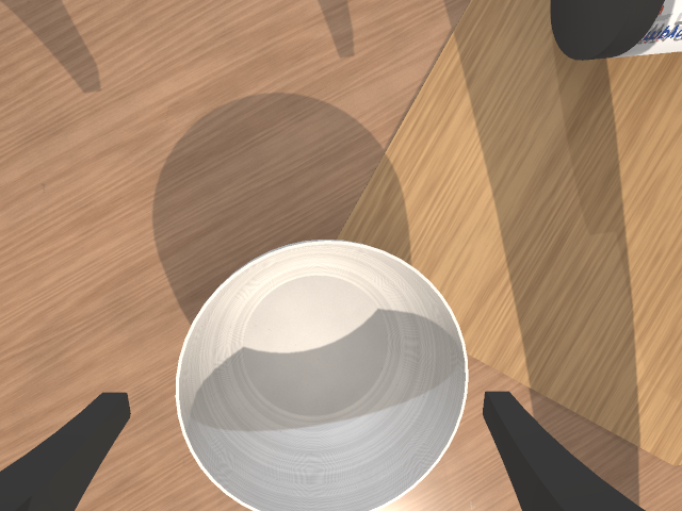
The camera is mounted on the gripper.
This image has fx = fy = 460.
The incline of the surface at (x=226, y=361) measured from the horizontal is 52°.
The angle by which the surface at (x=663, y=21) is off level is 49°.
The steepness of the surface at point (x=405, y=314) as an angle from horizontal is 55°.
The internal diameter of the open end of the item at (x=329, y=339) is 12.1 centimeters.
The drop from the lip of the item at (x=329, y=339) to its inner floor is 5.5 centimeters.
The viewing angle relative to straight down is 10°.
